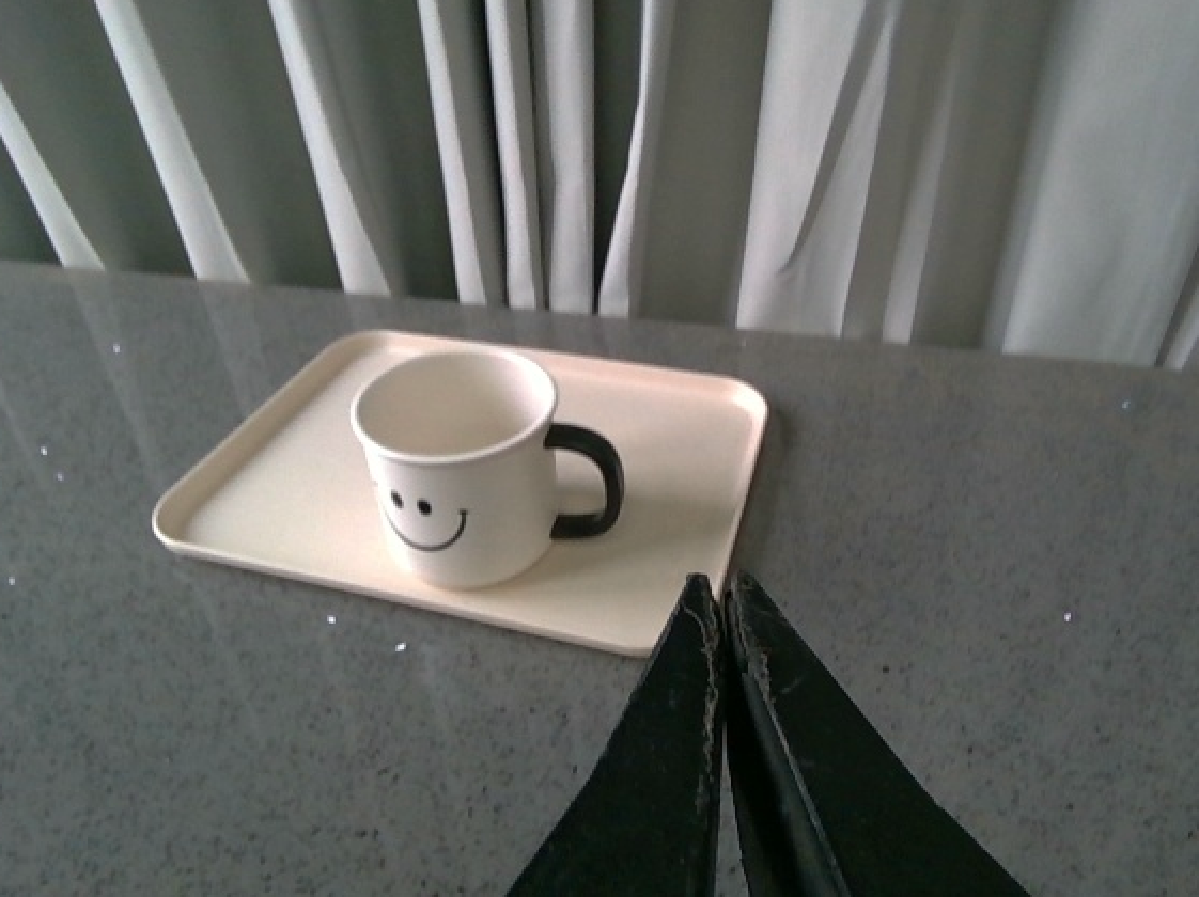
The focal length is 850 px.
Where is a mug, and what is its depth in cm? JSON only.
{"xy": [454, 428], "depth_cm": 45.1}
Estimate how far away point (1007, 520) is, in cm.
45.9
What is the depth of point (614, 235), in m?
0.607
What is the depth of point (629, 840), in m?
0.061
